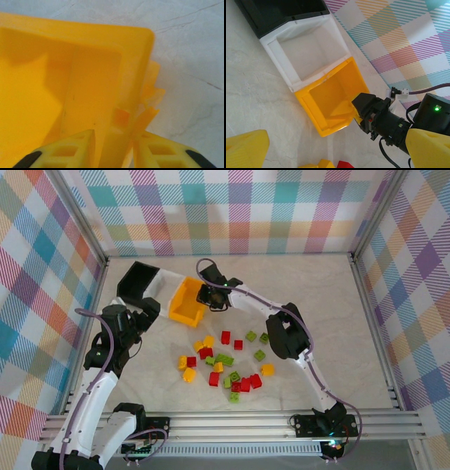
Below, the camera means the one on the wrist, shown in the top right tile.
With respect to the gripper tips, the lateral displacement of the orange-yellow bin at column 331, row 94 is 1.4 centimeters left.
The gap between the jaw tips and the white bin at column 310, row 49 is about 32.5 centimeters.
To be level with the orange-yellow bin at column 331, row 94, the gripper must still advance 27.3 centimeters.
